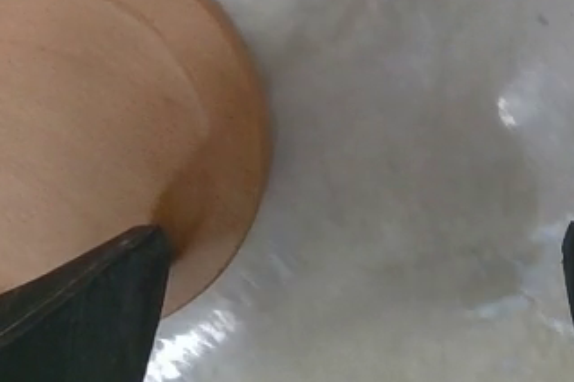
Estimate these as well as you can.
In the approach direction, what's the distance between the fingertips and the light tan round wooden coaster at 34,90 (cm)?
2.3
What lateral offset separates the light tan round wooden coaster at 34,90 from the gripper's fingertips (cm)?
6.9 to the left
